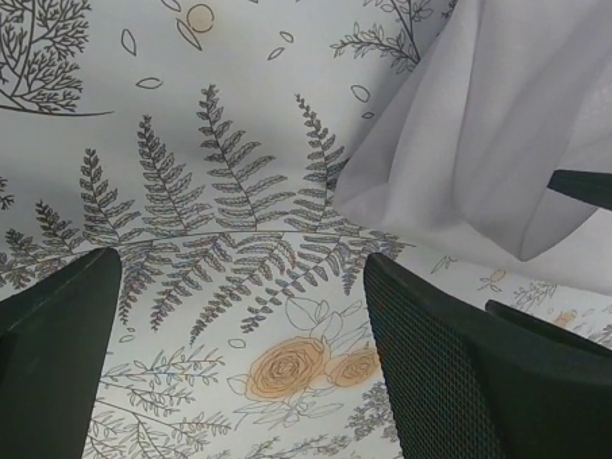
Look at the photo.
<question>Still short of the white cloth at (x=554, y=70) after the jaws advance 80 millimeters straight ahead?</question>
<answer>No</answer>
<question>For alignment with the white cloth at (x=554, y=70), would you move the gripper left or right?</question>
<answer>Right</answer>
